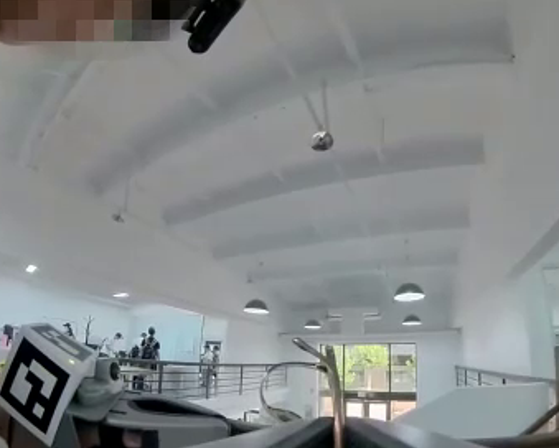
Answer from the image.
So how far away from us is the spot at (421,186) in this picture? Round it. 3.27 m
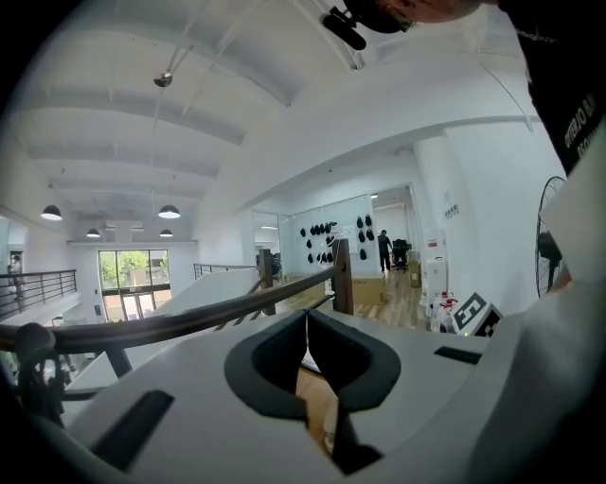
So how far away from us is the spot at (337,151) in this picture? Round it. 1.34 m
